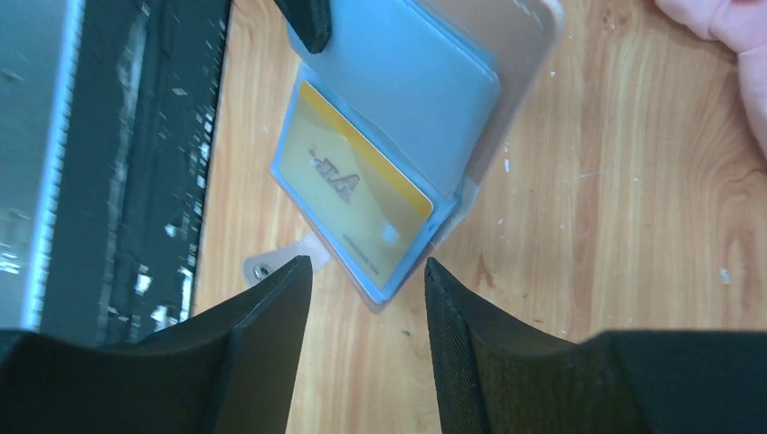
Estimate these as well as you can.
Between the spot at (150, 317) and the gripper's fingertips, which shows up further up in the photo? The gripper's fingertips
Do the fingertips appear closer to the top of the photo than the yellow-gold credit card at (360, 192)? No
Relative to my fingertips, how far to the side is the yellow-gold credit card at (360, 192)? Left: 0.2 cm
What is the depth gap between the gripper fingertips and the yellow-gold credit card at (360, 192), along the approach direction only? 2.8 cm
